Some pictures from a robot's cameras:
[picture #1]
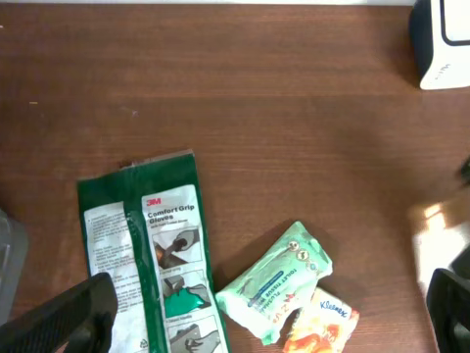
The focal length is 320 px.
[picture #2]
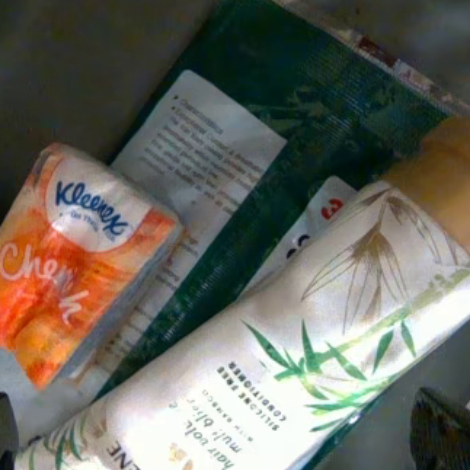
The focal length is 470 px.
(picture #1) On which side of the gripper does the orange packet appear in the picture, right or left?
right

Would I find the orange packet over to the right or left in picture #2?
left

